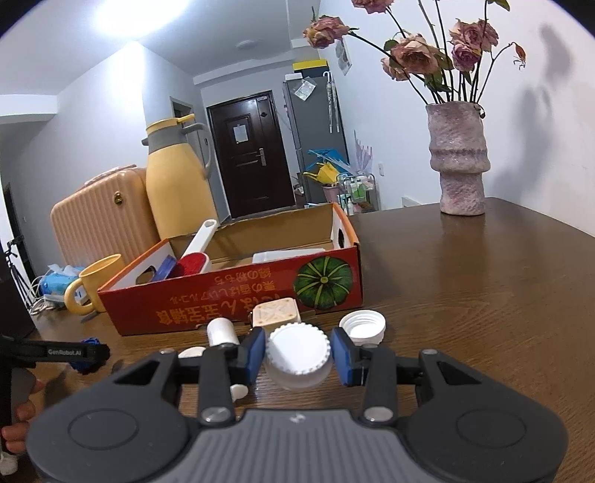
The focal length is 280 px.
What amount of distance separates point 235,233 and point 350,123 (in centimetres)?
231.4

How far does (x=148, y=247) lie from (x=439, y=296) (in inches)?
21.88

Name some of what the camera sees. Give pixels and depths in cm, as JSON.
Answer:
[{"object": "wooden cube", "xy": [275, 314], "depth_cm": 24.7}, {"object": "vase", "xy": [459, 156], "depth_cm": 44.1}, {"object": "open red cardboard box", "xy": [223, 297], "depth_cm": 28.1}, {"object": "white ribbed cap", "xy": [299, 353], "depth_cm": 12.9}, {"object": "red brush", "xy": [193, 266], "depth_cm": 36.9}, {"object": "white threaded cap", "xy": [363, 325], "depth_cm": 23.4}]

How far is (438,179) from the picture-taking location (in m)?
1.002

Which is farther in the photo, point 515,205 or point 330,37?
point 515,205

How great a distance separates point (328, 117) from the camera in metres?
2.678

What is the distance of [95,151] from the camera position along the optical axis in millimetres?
2251

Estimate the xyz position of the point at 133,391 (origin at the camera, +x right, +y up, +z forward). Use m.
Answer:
(-0.043, -0.032, 0.058)

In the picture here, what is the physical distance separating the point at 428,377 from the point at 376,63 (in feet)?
5.602

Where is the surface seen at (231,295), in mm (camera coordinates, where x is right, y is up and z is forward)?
(-70, -28, 280)

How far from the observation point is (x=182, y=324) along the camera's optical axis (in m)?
0.300

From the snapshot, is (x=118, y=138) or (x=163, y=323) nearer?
(x=163, y=323)

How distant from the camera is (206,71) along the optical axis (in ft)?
11.526

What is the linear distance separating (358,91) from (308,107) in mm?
1022

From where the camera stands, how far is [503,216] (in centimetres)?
46.0

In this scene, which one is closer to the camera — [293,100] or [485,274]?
[485,274]

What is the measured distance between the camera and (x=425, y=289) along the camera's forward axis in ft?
0.958

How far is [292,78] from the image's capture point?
249.8 cm
